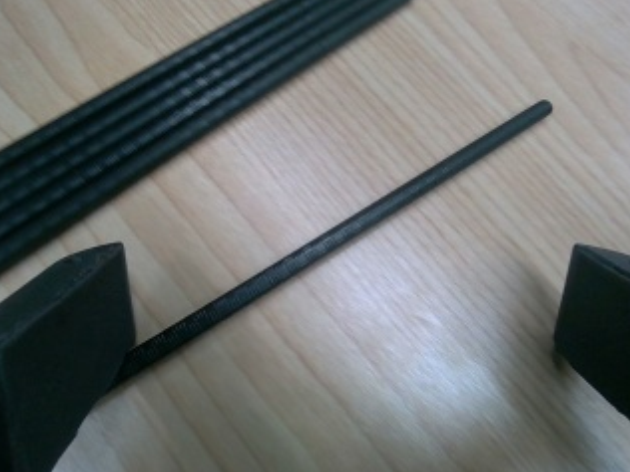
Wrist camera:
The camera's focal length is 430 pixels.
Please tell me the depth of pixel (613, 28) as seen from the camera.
Roughly 12.8 cm

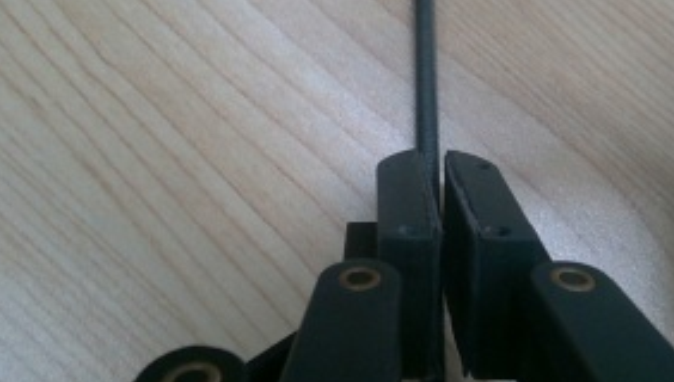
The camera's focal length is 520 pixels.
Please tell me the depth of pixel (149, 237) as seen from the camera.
Roughly 11.6 cm

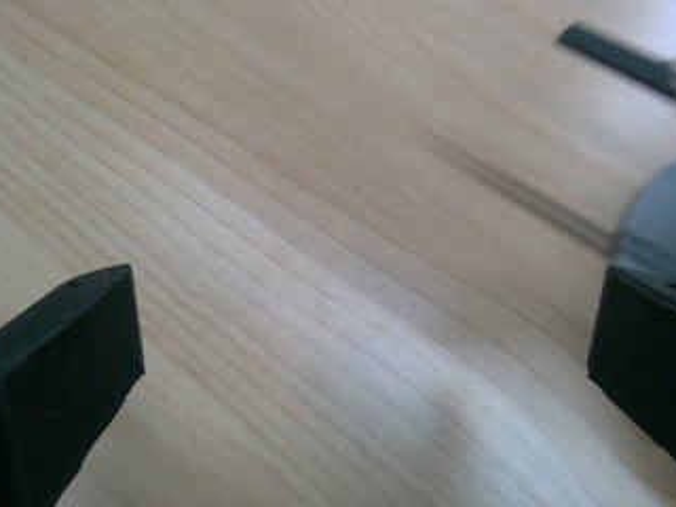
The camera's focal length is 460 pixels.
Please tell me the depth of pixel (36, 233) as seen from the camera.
Roughly 15.8 cm

